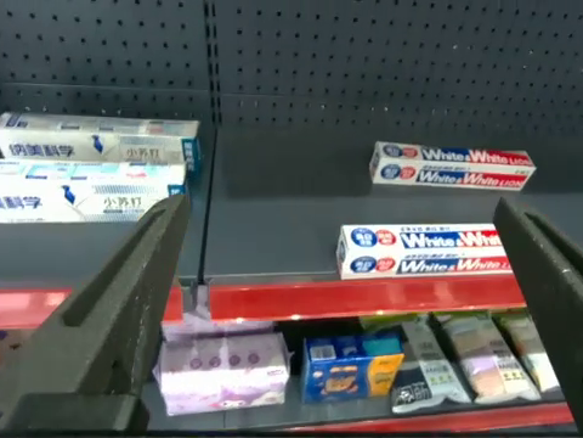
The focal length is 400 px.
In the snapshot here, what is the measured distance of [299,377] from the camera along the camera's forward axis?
74.1 centimetres

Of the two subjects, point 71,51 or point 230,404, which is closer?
point 71,51

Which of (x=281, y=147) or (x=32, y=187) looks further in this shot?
(x=281, y=147)

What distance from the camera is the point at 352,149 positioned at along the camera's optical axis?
0.59 meters

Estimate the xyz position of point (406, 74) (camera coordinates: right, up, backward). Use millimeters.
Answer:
(173, 216, -593)

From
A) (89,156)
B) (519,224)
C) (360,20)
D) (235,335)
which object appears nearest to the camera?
(519,224)

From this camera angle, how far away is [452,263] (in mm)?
403

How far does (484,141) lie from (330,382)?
46.8cm

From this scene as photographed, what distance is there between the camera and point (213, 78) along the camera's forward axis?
56.7 cm

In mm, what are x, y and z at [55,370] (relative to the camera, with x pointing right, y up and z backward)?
(-41, -26, -71)

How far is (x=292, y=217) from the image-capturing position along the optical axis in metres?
0.47

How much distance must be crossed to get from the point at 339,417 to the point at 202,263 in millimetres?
444

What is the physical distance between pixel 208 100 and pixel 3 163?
0.26 meters

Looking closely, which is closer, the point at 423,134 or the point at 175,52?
the point at 175,52

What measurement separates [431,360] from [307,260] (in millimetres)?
471

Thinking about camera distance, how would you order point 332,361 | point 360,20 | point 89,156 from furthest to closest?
point 332,361 > point 360,20 > point 89,156

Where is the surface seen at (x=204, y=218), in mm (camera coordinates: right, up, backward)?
(-97, 1, -458)

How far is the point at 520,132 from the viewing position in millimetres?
666

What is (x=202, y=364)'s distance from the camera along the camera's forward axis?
64.5 cm

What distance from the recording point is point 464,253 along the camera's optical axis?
15.53 inches

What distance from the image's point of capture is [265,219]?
1.520 ft

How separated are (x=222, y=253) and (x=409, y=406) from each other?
492mm

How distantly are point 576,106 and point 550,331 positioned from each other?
73.0 cm
